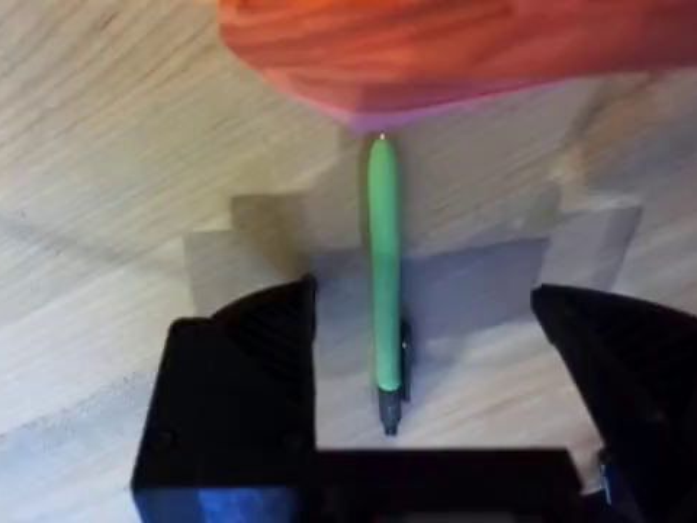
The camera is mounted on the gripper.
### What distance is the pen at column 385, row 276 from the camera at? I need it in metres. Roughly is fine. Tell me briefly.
0.20 m from the camera.

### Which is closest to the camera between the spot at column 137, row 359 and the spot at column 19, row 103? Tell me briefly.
Closer: the spot at column 19, row 103

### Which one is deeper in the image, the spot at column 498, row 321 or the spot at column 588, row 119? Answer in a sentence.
The spot at column 498, row 321 is the more distant one.

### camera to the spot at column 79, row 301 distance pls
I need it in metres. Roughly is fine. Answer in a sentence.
I'd say 0.19 m.

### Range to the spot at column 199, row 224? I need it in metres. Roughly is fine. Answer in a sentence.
It's 0.18 m away.

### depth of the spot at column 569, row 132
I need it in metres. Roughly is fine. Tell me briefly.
0.19 m from the camera.

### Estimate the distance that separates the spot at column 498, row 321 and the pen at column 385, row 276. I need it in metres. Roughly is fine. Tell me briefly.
~0.06 m

